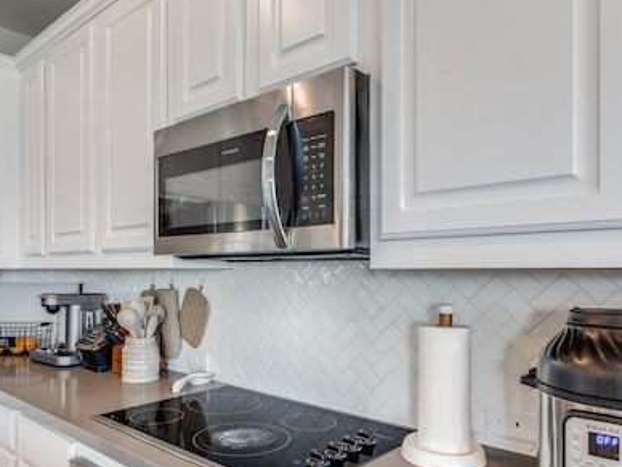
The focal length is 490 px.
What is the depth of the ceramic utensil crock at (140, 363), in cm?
184.4
